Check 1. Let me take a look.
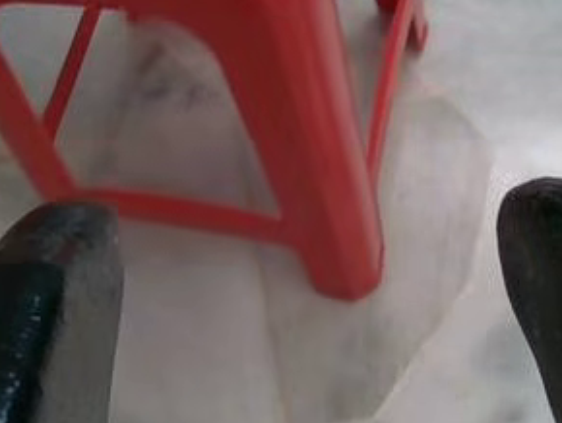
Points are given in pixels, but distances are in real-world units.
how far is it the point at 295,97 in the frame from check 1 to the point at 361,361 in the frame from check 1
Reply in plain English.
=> 342 mm or so.
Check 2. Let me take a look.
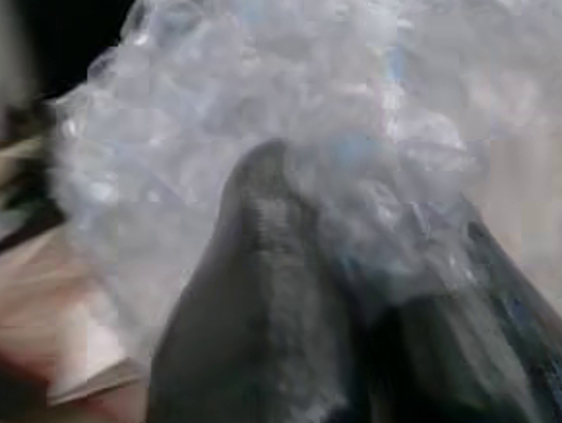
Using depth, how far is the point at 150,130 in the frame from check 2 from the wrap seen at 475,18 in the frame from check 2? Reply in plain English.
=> The distance is about 52 mm.
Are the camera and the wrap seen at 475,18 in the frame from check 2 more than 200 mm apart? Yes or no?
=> No
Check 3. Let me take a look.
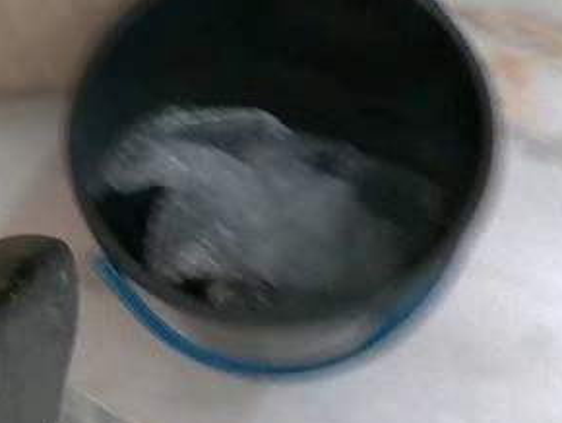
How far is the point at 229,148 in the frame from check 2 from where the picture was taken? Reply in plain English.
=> 107 mm, roughly.
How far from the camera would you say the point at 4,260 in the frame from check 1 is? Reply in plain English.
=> I'd estimate 73 mm.
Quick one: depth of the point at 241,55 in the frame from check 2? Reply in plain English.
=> Somewhere near 108 mm.
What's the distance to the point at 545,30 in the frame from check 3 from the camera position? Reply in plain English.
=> Roughly 855 mm.
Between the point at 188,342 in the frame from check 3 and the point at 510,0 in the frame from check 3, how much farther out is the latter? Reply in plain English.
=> Something like 315 mm.
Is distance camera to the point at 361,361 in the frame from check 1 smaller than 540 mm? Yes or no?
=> No
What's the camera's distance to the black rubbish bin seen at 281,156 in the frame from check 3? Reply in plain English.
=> Roughly 727 mm from the viewpoint.
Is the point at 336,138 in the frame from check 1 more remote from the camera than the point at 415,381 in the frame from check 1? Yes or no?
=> No
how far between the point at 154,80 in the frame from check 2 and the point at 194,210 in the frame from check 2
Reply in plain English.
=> The distance is about 25 mm.
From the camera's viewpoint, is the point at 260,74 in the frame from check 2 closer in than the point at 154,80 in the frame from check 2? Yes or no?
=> Yes
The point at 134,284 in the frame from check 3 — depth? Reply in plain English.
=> 485 mm from the camera.
